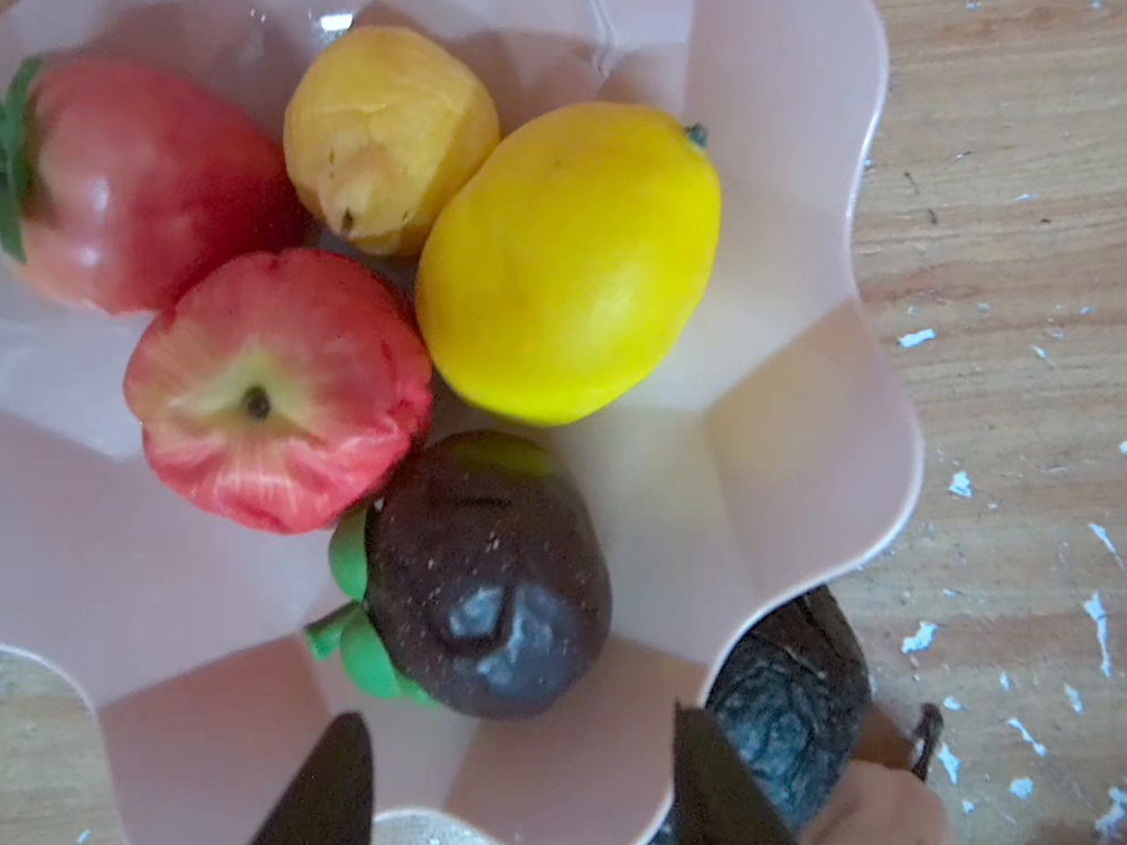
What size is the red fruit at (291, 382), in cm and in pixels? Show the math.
Real size: about 6.4 cm
Edges: (163, 480), (398, 302)
Size in the image = sqrt((398 - 163)^2 + (480 - 302)^2) = 295 px
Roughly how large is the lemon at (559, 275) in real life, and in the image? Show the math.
Real size: about 7.5 cm
Edges: (484, 408), (653, 110)
Size in the image = sqrt((653 - 484)^2 + (408 - 110)^2) = 343 px
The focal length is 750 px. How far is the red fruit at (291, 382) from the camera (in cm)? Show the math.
Depth = focal length * real size / size in the image = 750 * 6.4 / 295 = 16.3 cm
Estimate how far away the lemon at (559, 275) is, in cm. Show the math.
Depth = focal length * real size / size in the image = 750 * 7.5 / 343 = 16.4 cm
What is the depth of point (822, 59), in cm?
17.2
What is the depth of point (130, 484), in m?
0.211
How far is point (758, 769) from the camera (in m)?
0.174
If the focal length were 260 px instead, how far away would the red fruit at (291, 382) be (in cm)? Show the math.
Depth = focal length * real size / size in the image = 260 * 6.4 / 295 = 5.6 cm
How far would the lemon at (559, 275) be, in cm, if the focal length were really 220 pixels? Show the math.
Depth = focal length * real size / size in the image = 220 * 7.5 / 343 = 4.8 cm
